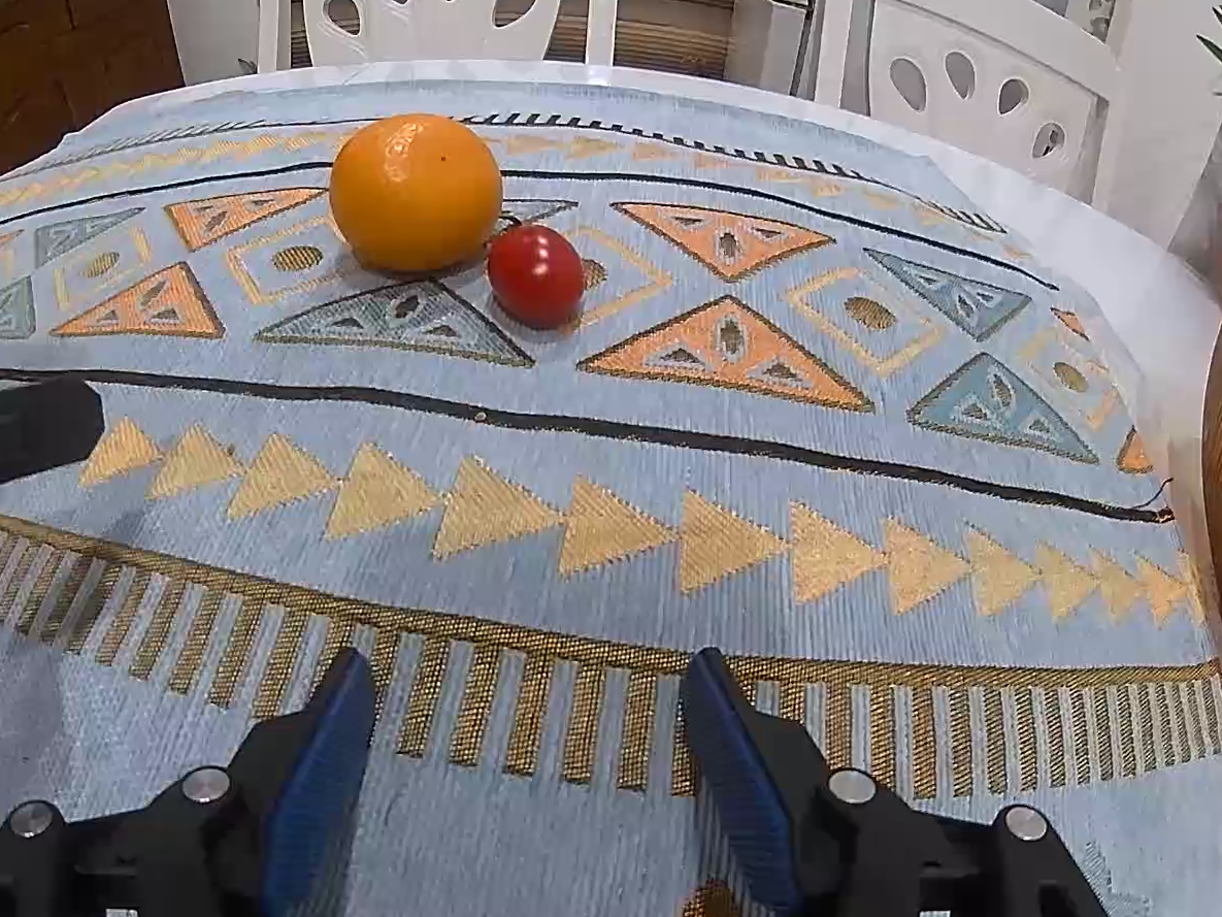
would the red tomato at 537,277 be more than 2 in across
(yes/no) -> No.
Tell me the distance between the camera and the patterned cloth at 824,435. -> About 6.3 in.
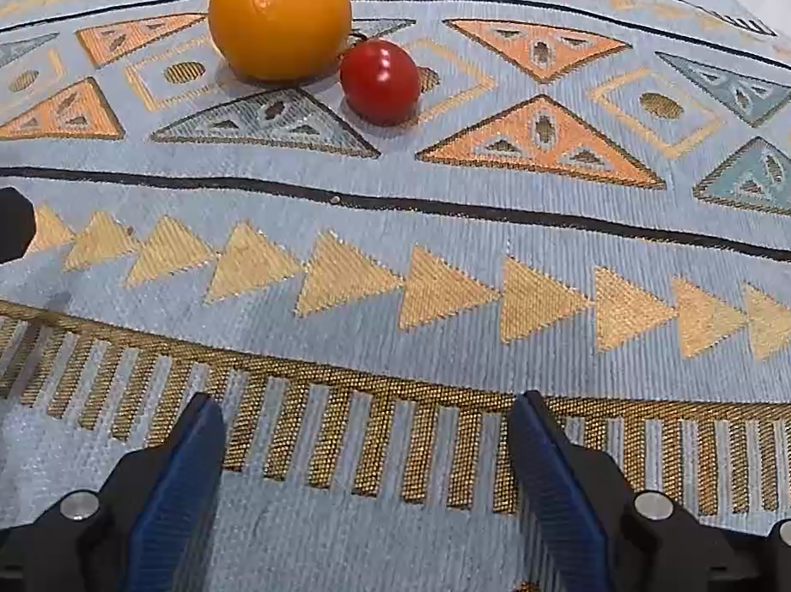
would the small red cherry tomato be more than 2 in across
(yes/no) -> No.
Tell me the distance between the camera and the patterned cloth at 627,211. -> About 6.2 in.
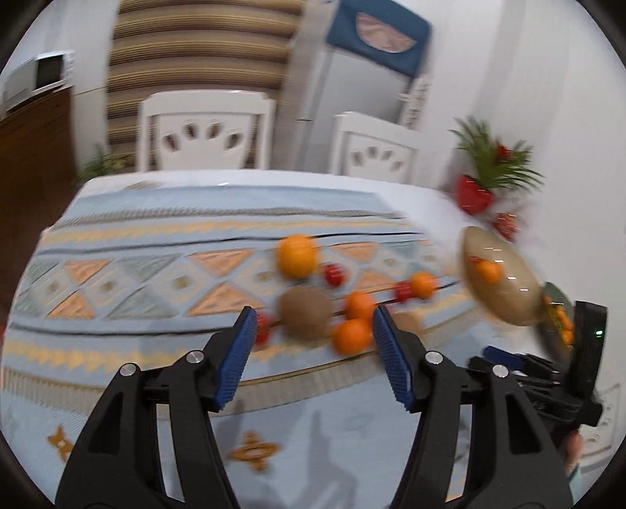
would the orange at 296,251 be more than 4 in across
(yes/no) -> No.
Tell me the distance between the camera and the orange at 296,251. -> About 11.0 in.
